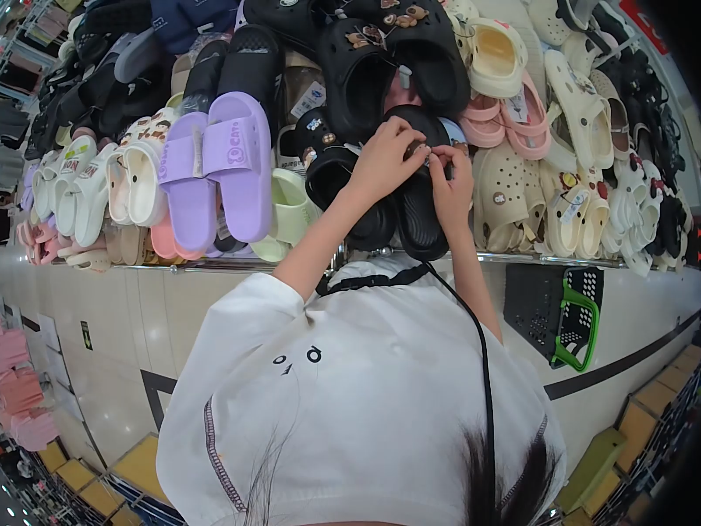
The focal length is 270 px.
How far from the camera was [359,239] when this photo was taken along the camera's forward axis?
0.420 m

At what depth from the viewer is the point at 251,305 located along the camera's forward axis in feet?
0.966

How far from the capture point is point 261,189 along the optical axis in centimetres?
39.4

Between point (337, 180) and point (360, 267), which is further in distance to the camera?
point (360, 267)

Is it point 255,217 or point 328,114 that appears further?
point 255,217

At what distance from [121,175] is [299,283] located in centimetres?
53.0

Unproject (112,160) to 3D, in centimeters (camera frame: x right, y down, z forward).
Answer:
(-45.7, -20.9, 34.3)

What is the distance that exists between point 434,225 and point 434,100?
0.674ft

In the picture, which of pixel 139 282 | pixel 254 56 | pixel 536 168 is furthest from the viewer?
pixel 139 282

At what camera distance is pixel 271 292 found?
0.314 metres

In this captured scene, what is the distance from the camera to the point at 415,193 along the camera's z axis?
0.407 m

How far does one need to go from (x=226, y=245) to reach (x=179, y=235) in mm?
170

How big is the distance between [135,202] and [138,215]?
0.106ft

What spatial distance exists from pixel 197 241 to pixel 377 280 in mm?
325

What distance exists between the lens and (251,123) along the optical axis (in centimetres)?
34.7

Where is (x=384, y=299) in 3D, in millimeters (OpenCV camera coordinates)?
(45, 47, 346)

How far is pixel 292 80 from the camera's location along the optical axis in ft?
1.449

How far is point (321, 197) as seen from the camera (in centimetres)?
40.4

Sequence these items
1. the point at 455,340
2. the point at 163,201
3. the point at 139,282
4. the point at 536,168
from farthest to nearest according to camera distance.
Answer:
1. the point at 139,282
2. the point at 536,168
3. the point at 163,201
4. the point at 455,340

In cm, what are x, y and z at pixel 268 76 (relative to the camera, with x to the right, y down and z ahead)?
(-12.7, -32.1, 36.5)

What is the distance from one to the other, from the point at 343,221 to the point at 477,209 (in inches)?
13.74

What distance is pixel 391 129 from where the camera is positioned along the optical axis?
323mm

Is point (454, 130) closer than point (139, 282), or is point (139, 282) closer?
point (454, 130)
